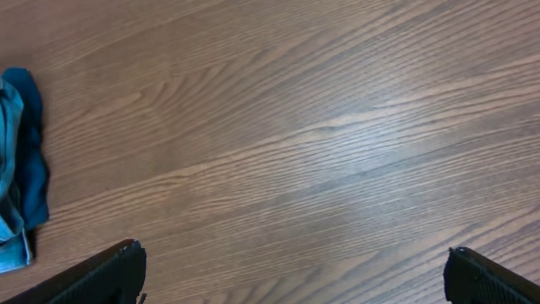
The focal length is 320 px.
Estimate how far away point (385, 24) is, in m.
0.41
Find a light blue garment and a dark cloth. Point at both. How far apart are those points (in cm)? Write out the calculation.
Light blue garment: at (6, 247), depth: about 37.9 cm
Dark cloth: at (29, 174), depth: about 41.2 cm
Gap across the image: about 8.5 cm
Depth gap = 41.2 - 37.9 = 3.3 cm
Total distance = sqrt(gap across the image^2 + depth gap^2) = sqrt(8.5^2 + 3.3^2) = 9.1 cm
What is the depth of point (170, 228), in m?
0.40
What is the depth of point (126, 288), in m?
0.09
